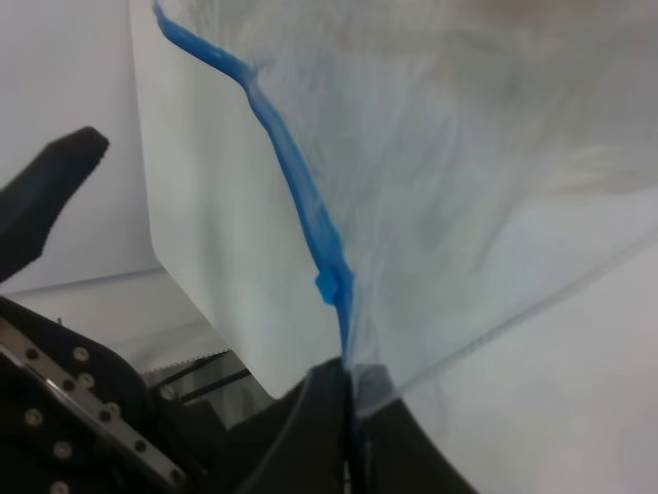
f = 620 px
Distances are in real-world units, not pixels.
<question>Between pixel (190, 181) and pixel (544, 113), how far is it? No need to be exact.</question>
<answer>47 cm</answer>
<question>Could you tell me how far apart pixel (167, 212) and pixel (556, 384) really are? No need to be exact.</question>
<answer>58 cm</answer>
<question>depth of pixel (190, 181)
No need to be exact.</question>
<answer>66 cm</answer>
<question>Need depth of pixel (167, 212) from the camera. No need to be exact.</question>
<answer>76 cm</answer>
